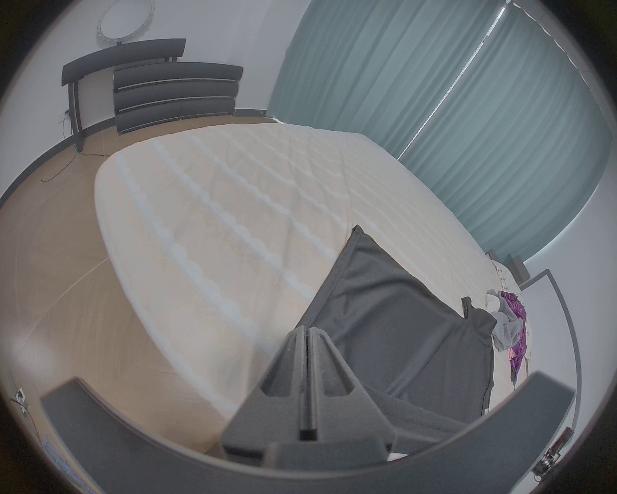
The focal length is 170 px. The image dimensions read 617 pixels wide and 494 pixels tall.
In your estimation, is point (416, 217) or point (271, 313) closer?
point (271, 313)

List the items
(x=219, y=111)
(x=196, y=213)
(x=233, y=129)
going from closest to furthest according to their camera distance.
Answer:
(x=196, y=213)
(x=233, y=129)
(x=219, y=111)

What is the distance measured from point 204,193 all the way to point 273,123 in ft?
1.425

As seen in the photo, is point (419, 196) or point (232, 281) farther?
point (419, 196)

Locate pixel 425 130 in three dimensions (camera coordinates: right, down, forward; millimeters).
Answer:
(993, -984, 1036)

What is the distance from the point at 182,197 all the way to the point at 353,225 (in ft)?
0.959

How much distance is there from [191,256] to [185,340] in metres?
0.089

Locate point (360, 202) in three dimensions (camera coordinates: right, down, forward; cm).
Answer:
(12.5, -10.5, 38.0)

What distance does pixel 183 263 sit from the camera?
0.156 meters

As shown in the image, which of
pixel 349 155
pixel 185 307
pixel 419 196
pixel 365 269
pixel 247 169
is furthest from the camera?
pixel 419 196

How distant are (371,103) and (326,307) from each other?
5.868 feet

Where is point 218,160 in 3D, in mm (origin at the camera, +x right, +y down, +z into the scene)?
(-169, -161, 269)

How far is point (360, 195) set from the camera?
1.312ft

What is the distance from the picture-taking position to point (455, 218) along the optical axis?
2.970 ft

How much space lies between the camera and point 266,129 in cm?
42.9

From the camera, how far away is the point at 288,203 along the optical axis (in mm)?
275

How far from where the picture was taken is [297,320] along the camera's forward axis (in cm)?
17.7

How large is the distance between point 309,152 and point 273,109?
2.064m

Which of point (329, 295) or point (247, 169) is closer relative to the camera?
point (329, 295)

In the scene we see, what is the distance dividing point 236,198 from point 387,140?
1.625 m

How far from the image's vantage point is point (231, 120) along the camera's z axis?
1.398 meters

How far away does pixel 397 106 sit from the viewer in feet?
3.485

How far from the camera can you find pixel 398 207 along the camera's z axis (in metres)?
0.475
